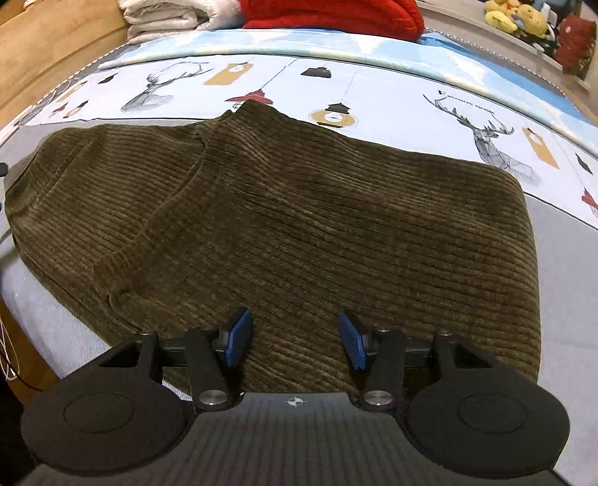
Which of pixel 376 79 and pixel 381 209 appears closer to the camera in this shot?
pixel 381 209

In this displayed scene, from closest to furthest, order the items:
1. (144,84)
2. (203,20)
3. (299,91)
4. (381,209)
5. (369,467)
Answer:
1. (369,467)
2. (381,209)
3. (299,91)
4. (144,84)
5. (203,20)

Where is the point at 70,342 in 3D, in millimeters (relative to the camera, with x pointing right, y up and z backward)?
(-190, -77, -169)

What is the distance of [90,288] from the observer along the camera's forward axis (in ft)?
0.586

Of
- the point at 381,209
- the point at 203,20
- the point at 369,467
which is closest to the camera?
the point at 369,467

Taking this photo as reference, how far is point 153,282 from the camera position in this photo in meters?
0.181

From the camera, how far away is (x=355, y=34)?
60.5 cm

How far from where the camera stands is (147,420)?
4.5cm

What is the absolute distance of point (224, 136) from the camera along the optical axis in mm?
225

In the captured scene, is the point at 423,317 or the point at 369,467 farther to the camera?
the point at 423,317

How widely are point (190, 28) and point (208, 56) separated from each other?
37.5 cm

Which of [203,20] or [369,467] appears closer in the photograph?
[369,467]

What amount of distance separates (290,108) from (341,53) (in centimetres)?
29.9

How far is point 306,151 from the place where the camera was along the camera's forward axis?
224 mm

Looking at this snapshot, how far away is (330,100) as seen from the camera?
1.234 feet

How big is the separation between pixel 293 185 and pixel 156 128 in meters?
0.208

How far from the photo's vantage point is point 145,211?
0.722 feet

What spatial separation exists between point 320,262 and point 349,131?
0.221 meters

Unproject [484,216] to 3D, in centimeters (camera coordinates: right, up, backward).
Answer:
(14.5, 2.7, -17.9)

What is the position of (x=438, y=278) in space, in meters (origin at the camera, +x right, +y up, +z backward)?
(0.089, -0.017, -0.160)

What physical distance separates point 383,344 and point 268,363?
0.081 m

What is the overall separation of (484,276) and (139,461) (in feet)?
0.631

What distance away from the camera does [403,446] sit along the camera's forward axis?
1.62 inches
